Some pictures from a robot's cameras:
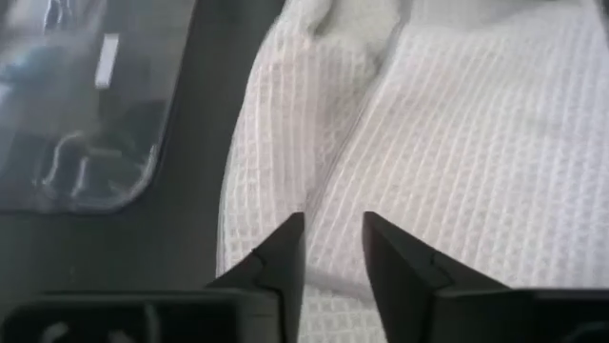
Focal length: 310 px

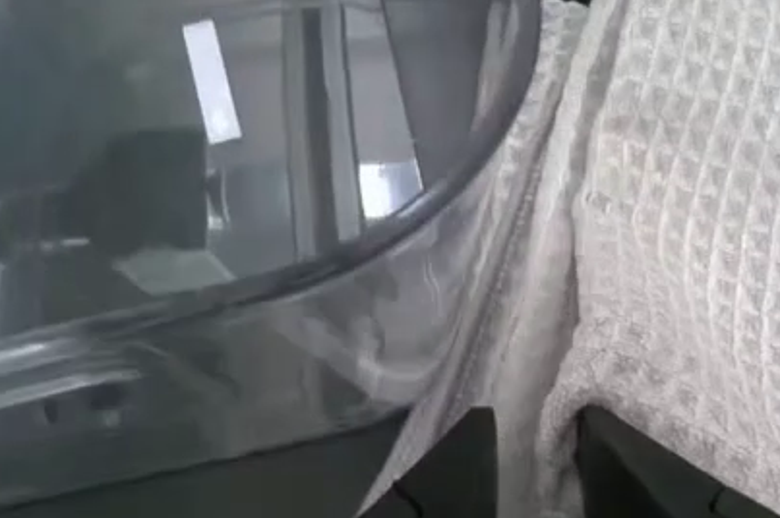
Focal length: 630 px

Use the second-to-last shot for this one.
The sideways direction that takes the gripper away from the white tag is right.
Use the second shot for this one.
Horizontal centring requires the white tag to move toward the right.
